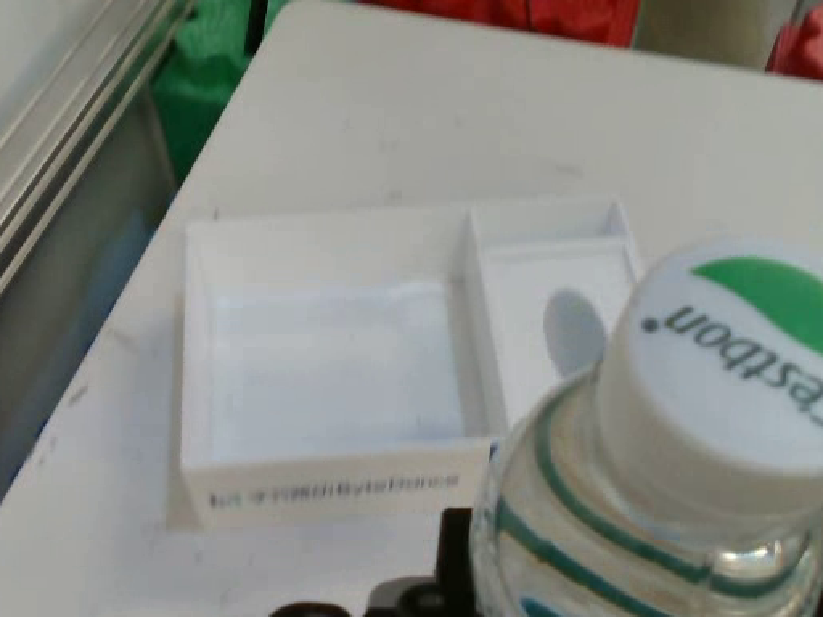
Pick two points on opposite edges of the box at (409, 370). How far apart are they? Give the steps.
Physical span: about 21.0 cm
Endpoints: (399, 209), (419, 510)
Span in the image = sqrt((419 - 399)^2 + (510 - 209)^2) = 302 px
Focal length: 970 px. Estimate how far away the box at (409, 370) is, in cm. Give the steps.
Distance = focal length * physical span / span in the image = 970 * 21.0 / 302 = 67.5 cm
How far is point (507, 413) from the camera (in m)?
0.58
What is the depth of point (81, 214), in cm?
107.7
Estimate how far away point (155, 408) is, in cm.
66.9
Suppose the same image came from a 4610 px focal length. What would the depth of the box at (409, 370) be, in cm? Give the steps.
Distance = focal length * physical span / span in the image = 4610 * 21.0 / 302 = 320.6 cm
